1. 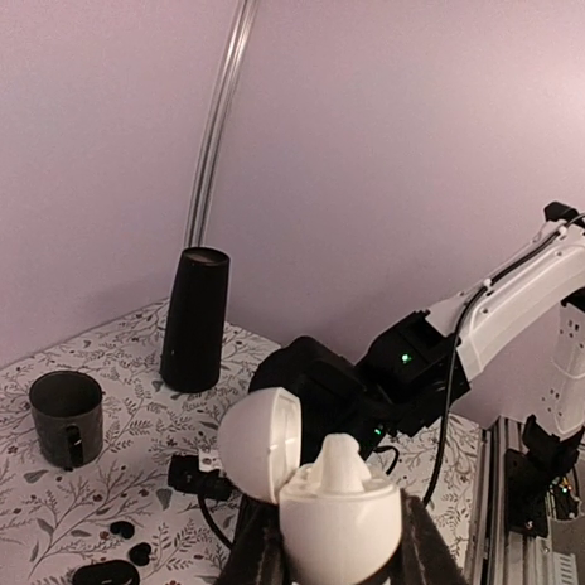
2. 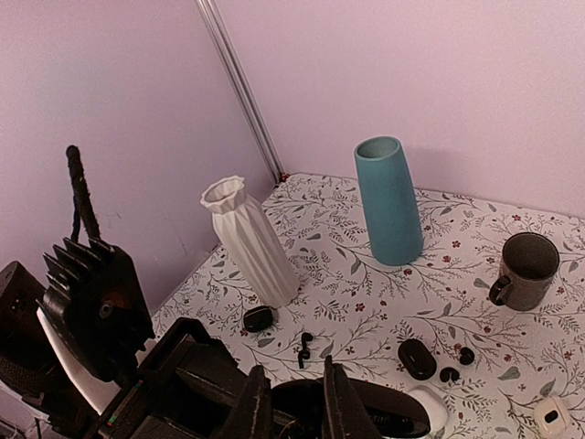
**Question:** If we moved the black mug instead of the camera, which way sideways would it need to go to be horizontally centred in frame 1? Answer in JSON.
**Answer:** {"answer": "right"}

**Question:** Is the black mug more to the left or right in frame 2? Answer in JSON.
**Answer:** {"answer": "right"}

